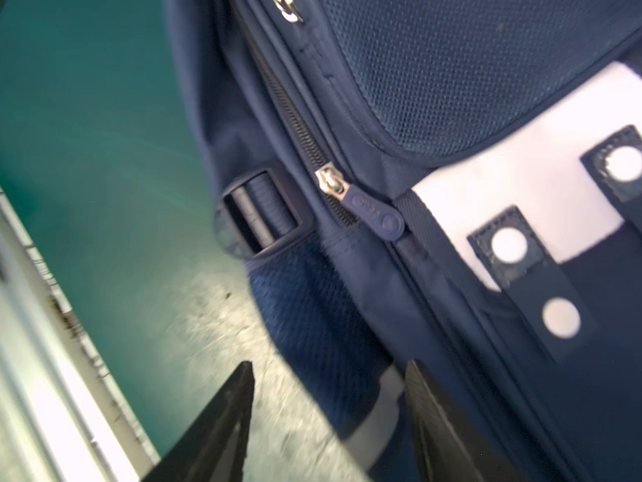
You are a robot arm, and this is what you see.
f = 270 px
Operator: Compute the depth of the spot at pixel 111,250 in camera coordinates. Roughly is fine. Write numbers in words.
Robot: Two hundred eighteen millimetres
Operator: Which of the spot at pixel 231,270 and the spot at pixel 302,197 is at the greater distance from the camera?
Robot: The spot at pixel 231,270
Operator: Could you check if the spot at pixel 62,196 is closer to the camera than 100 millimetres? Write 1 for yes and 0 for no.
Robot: 0
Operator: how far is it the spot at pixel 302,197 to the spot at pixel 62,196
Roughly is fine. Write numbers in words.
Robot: Two hundred forty millimetres
